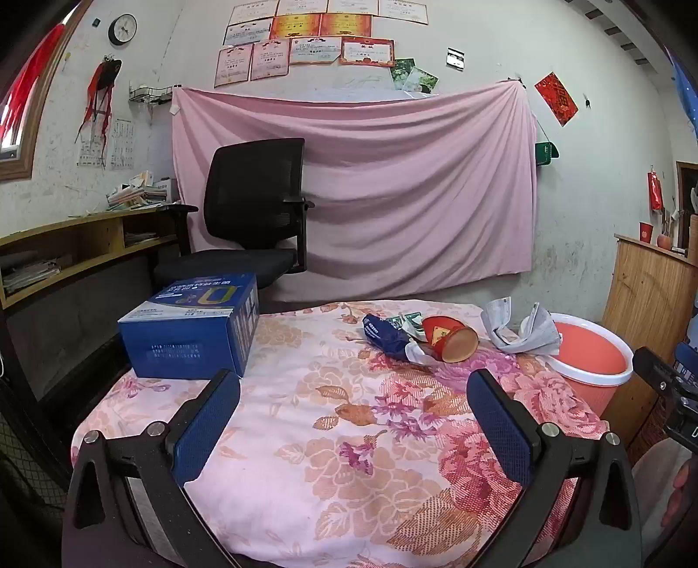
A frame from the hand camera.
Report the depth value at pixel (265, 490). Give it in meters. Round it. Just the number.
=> 0.13
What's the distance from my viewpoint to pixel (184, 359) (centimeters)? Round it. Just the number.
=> 24
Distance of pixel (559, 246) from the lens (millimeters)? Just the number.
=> 1296
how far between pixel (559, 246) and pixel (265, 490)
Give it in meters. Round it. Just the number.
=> 1.86
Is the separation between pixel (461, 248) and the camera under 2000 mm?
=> Yes.
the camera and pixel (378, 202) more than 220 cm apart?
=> No.
